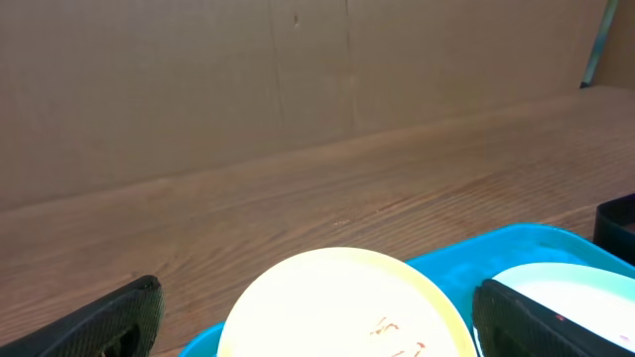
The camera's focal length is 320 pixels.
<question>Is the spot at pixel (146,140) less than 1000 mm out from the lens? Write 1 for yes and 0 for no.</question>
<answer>1</answer>
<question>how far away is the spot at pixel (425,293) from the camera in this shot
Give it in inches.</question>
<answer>Somewhere near 10.9 in.</answer>
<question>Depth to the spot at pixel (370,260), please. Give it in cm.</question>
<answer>Approximately 30.5 cm.</answer>
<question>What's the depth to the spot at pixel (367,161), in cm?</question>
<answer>Roughly 57.9 cm.</answer>
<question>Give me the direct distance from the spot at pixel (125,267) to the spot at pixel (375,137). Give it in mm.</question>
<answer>About 493 mm.</answer>
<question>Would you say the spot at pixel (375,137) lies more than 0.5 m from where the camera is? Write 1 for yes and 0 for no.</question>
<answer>1</answer>
